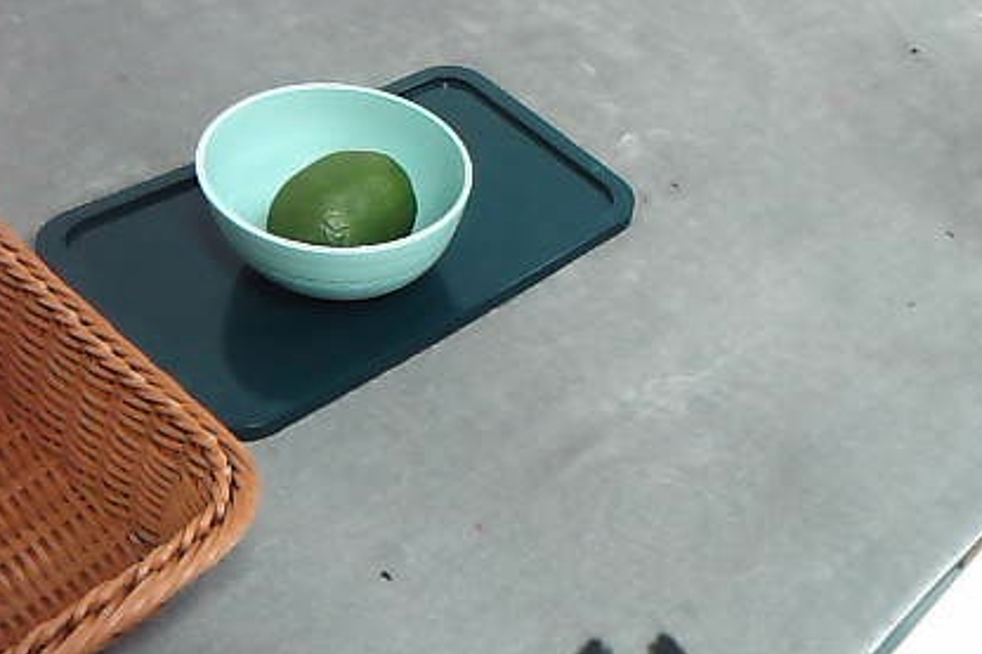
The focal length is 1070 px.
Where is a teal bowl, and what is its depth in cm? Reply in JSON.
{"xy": [336, 270], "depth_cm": 47.0}
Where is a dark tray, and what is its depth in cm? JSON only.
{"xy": [546, 199], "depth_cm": 58.1}
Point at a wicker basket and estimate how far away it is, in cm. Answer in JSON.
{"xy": [24, 530], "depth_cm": 40.1}
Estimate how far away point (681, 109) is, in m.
0.663
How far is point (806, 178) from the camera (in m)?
0.640
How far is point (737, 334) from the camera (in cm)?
54.5
